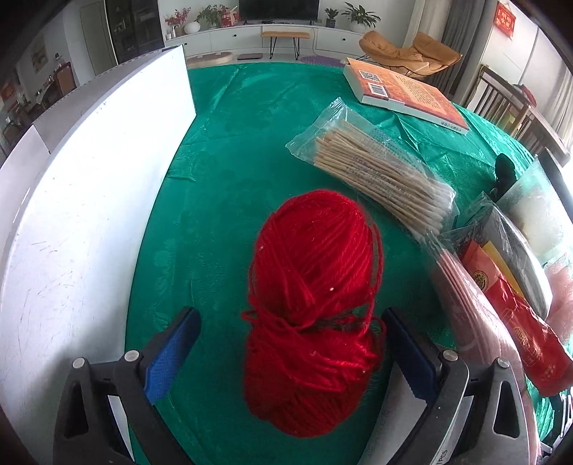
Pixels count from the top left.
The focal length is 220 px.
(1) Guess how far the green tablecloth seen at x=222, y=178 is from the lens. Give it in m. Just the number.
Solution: 0.171
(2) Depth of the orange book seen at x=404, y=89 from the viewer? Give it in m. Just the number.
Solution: 0.252
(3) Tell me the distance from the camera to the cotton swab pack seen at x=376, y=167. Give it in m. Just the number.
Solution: 0.149
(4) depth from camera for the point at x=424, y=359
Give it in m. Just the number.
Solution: 0.065
